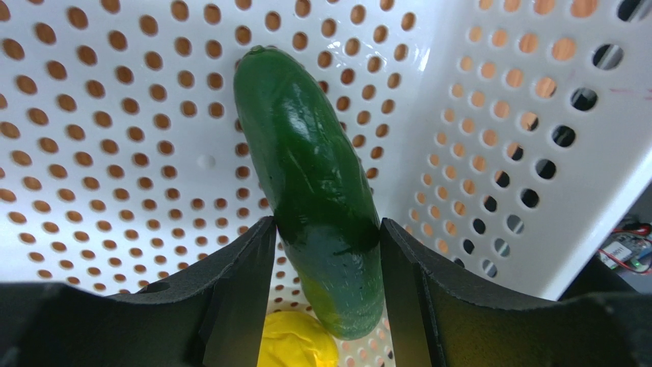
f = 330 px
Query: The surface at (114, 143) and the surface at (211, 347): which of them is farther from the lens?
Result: surface at (114, 143)
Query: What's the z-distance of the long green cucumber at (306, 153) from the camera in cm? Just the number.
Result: 11.3
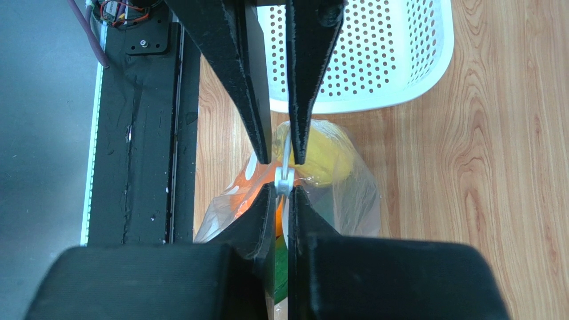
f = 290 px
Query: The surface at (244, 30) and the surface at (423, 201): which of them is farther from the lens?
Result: surface at (423, 201)
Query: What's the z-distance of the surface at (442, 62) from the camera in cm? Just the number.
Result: 28.5
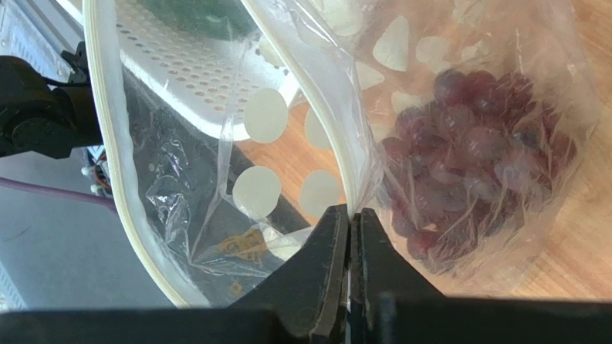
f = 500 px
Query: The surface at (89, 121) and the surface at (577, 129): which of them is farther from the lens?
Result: surface at (89, 121)
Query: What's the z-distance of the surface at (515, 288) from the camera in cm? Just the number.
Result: 31.7
